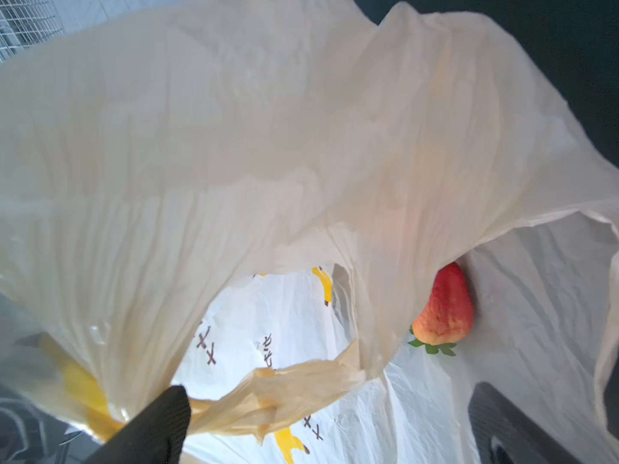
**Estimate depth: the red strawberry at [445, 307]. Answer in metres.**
0.231 metres.

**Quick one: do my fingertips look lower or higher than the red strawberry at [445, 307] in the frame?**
Lower.

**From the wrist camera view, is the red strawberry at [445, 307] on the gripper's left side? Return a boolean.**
False

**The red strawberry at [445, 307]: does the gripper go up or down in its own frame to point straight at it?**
Down.

